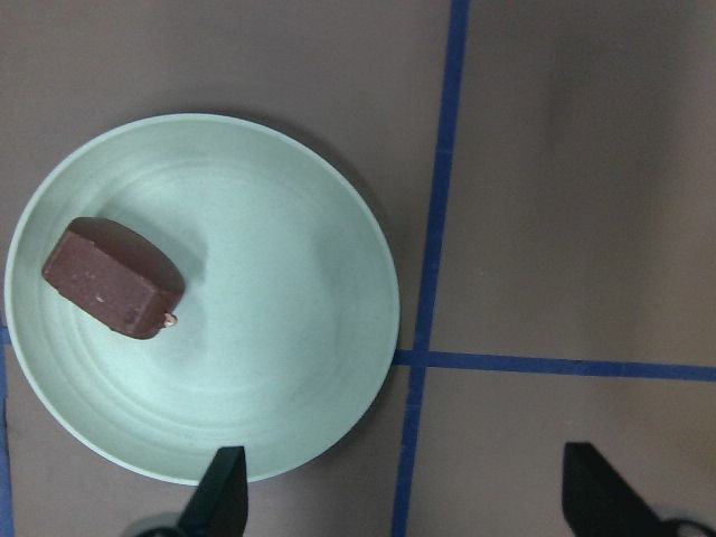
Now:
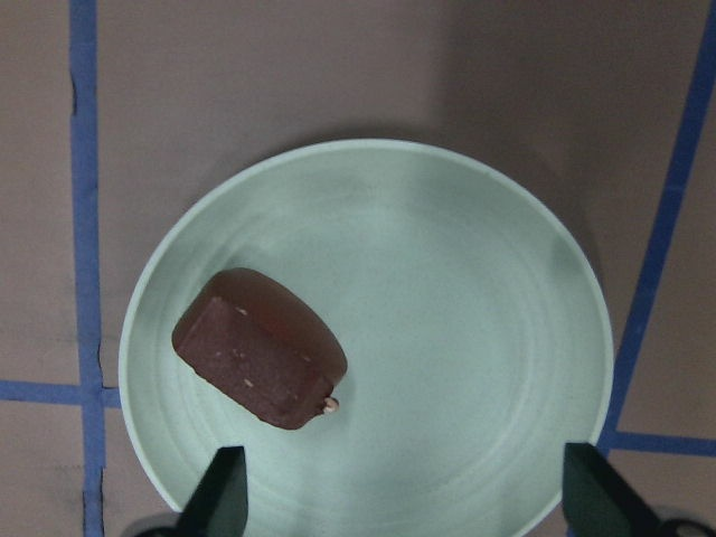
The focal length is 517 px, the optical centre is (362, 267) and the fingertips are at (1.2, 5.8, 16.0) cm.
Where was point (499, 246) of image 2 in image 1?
[309, 200]
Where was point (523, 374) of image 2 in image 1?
[342, 303]
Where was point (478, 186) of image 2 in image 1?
[280, 150]
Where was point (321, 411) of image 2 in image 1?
[163, 324]
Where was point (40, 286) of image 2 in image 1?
out of view
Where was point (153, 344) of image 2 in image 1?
[36, 283]
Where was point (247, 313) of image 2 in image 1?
[94, 243]
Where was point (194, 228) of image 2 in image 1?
[59, 187]
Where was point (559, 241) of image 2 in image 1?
[348, 194]
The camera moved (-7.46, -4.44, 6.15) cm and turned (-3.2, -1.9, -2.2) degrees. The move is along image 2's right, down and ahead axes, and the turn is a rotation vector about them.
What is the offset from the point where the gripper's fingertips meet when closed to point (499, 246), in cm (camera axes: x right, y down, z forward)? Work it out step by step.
Match in image 1: (309, 200)
Lens distortion: small
Without the rotation = (309, 200) rotated by (3.2, 1.9, 2.2) degrees = (329, 169)
Disparity in x = 329 - 499 = -170 px
Pixels from centre = 329 - 362 = -33 px
Depth = (focal length * move right - pixels from centre * move ahead) / disparity = (517 * (-7.46) - (-33) * 6.15) / (-170) = (-3856.82 - (-202.95)) / (-170) = -3653.87 / (-170) = 21.5 cm
Right of the camera = (x - centre x) * depth / focal length = (499 - 362) * 21.5 / 517 = 5.7 cm
Down from the camera = (y - centre y) * depth / focal length = (246 - 267) * 21.5 / 517 = -0.9 cm
From the fingertips = (right, down, depth) - fingertips = (5.7, -0.9, 21.5) - (1.2, 5.8, 16.0) = (4.5, -6.7, 5.5) cm
Between the fingers? no
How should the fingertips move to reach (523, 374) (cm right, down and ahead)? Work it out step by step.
Match in image 1: (342, 303)
Lens distortion: small
Without the rotation = (342, 303) rotated by (3.2, 1.9, 2.2) degrees = (358, 274)
Disparity in x = 358 - 523 = -165 px
Pixels from centre = 358 - 362 = -4 px
Depth = (focal length * move right - pixels from centre * move ahead) / disparity = (517 * (-7.46) - (-4) * 6.15) / (-165) = (-3856.82 - (-24.6)) / (-165) = -3832.22 / (-165) = 23.2 cm
Right of the camera = (x - centre x) * depth / focal length = (523 - 362) * 23.2 / 517 = 7.2 cm
Down from the camera = (y - centre y) * depth / focal length = (374 - 267) * 23.2 / 517 = 4.8 cm
From the fingertips = (right, down, depth) - fingertips = (7.2, 4.8, 23.2) - (1.2, 5.8, 16.0) = (6.0, -1.0, 7.2) cm
Between the fingers? no
